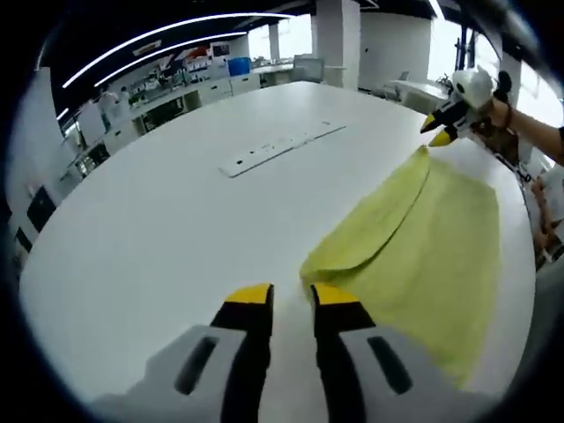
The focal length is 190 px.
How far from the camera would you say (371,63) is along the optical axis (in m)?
3.322

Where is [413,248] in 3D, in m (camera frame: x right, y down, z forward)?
(0.137, 0.045, 0.170)

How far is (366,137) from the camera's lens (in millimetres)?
361

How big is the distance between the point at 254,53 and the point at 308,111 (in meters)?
6.323

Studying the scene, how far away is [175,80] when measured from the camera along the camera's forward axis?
350.9 centimetres

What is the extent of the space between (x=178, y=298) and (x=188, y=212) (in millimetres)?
123

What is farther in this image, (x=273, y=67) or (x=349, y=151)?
(x=273, y=67)

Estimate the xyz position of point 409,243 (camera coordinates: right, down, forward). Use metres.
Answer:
(0.133, 0.039, 0.176)

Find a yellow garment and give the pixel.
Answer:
(423, 239)

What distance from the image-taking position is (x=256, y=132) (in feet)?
1.306

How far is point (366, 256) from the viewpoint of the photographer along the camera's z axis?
0.553ft

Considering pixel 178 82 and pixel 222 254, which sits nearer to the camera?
pixel 222 254

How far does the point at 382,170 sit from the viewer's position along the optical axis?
0.908ft

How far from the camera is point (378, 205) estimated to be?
0.215 meters

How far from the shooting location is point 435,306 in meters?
0.121

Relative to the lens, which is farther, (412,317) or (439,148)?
(439,148)

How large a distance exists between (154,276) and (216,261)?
3.39 inches

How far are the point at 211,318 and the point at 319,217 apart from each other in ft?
0.526

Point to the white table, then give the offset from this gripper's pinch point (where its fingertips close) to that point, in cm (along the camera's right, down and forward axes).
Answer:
[150,229], offset (-20.3, -1.9, 9.2)
